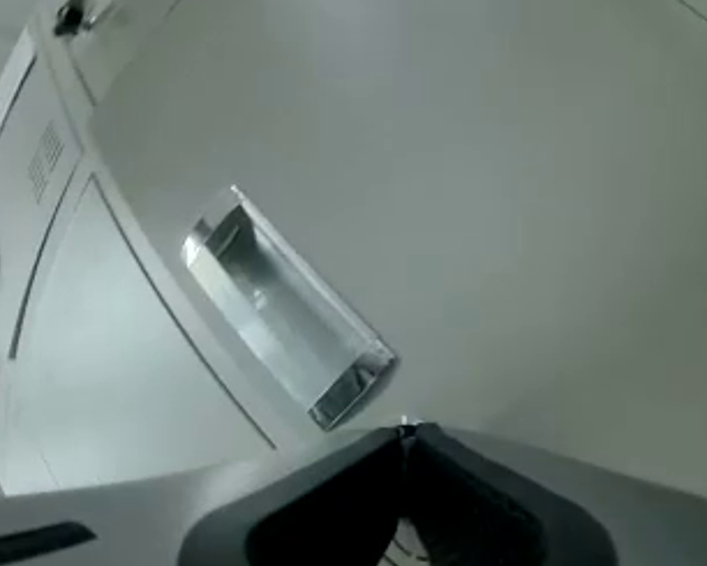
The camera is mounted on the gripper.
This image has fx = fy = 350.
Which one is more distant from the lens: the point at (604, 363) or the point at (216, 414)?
I'd go with the point at (216, 414).

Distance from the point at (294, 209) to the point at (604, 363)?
Around 0.149 metres, point to point.

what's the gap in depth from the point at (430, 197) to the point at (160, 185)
0.061 metres more distance.

